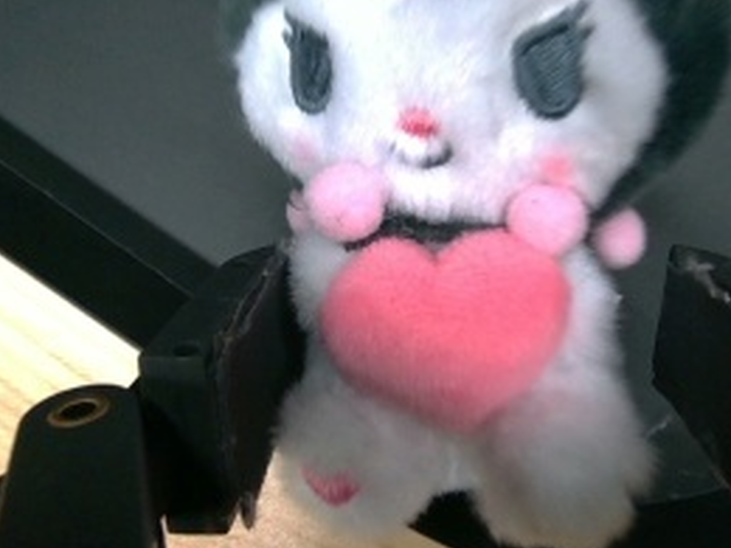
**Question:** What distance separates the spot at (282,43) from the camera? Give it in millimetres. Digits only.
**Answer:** 87

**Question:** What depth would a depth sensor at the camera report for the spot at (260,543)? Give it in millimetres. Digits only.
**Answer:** 136

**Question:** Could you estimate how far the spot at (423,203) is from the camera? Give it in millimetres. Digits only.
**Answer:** 84

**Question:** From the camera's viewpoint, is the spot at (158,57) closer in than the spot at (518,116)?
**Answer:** No

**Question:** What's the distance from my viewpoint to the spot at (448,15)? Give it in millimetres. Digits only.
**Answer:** 76

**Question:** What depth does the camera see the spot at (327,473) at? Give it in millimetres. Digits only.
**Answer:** 85

